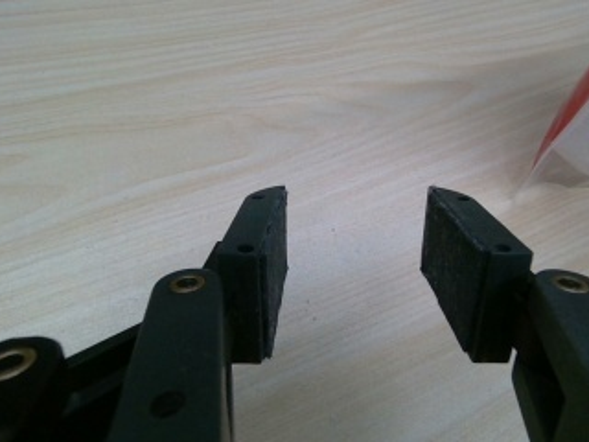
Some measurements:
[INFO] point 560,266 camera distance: 15 cm
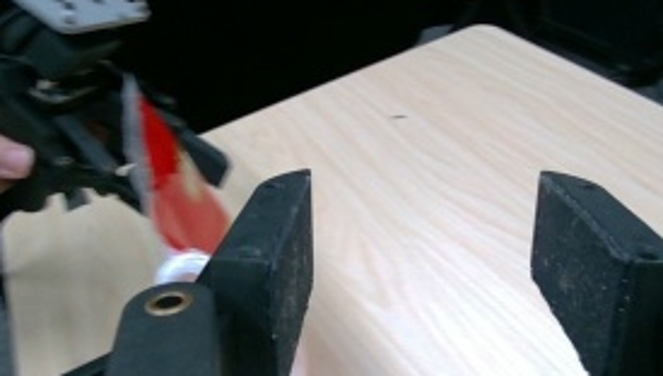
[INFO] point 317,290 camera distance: 40 cm
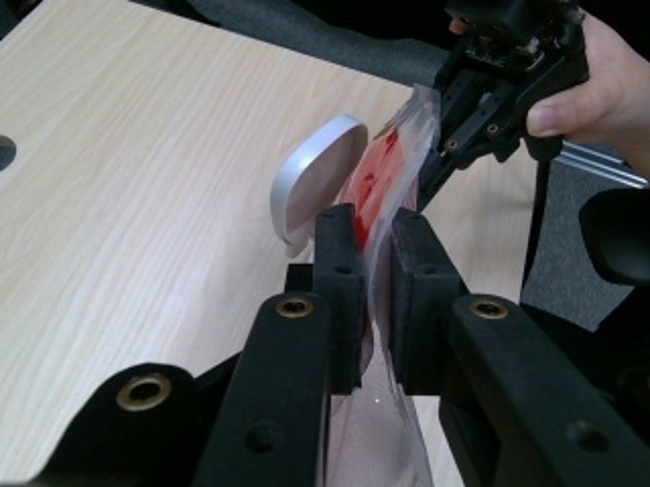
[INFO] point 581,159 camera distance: 126 cm
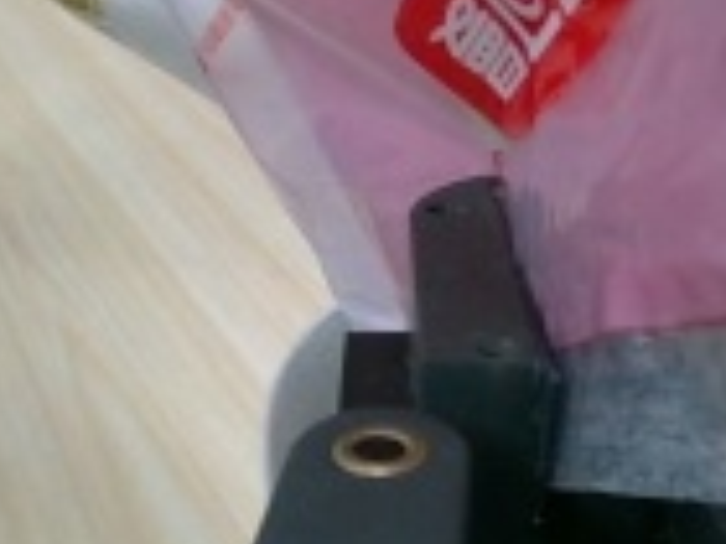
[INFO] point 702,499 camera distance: 7 cm
